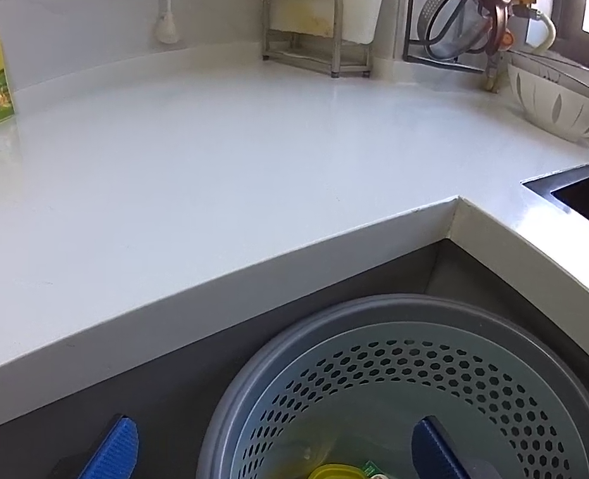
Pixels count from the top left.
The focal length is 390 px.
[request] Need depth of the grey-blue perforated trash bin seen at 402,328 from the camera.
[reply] 27.6 centimetres
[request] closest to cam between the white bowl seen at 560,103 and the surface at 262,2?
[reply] the white bowl seen at 560,103
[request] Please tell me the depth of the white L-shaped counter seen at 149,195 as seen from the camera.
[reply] 24.4 centimetres
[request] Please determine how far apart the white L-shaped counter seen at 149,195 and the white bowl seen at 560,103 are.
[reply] 57.0 centimetres
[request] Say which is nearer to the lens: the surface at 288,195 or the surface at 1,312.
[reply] the surface at 1,312
